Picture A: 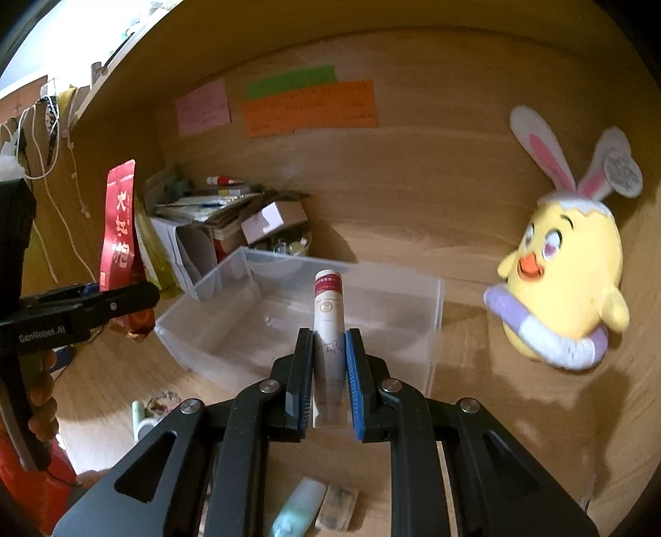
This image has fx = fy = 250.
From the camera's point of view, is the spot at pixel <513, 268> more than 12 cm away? Yes
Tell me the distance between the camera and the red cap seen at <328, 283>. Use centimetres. 13.8 cm
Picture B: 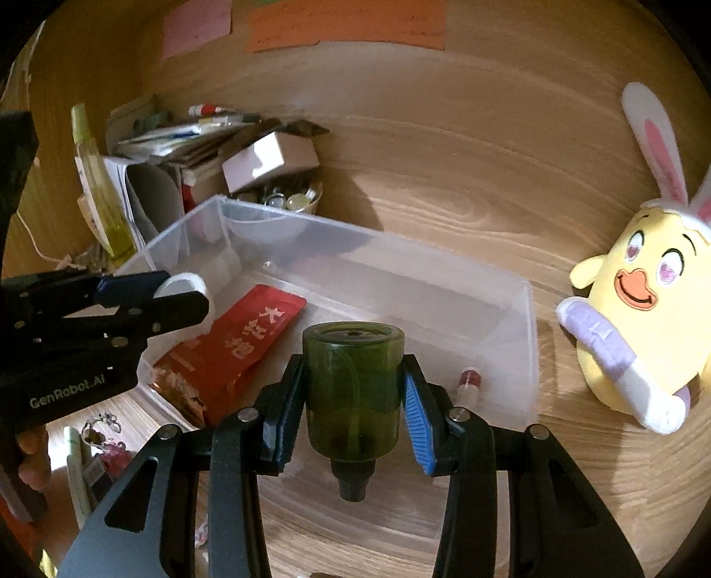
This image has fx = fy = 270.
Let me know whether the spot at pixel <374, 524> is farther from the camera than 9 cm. Yes
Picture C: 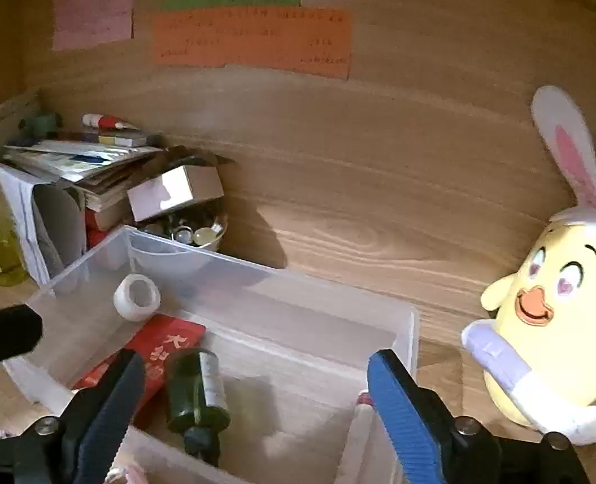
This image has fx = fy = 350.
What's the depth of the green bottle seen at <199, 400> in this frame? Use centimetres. 18.9 cm
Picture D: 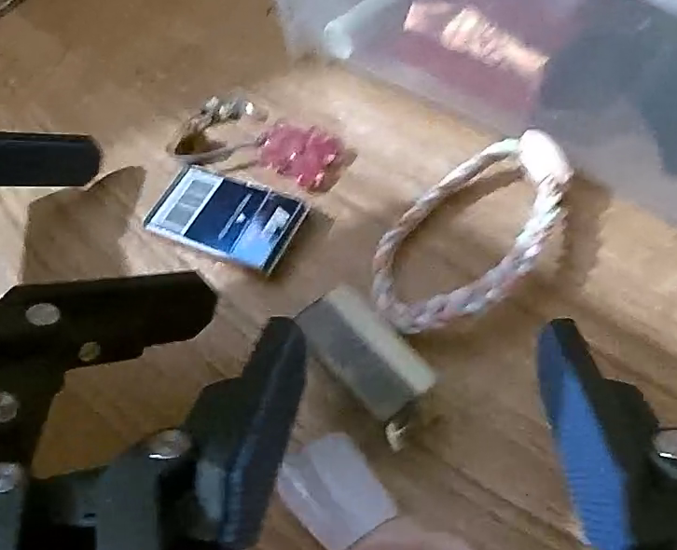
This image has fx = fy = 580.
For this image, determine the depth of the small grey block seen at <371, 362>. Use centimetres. 12.5 cm
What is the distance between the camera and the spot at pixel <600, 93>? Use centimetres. 13.8 cm
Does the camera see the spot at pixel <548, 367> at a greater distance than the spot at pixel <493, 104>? No
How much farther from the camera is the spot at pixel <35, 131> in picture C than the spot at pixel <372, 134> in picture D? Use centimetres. 16.1 cm
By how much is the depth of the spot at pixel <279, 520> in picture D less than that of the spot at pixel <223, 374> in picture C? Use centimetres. 12.8 cm
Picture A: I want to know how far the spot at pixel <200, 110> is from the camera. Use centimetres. 35.3 cm
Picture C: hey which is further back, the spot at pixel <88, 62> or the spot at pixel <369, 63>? The spot at pixel <88, 62>
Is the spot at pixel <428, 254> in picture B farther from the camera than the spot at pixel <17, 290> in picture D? Yes
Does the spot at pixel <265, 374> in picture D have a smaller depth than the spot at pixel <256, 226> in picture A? Yes
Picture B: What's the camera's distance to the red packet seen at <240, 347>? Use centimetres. 17.9 cm
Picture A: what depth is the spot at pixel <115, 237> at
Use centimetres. 14.4 cm
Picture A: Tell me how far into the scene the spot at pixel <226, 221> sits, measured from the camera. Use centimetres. 33.9 cm
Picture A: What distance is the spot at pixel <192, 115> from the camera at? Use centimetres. 36.4 cm
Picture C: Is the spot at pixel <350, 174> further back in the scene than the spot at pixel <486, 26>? Yes
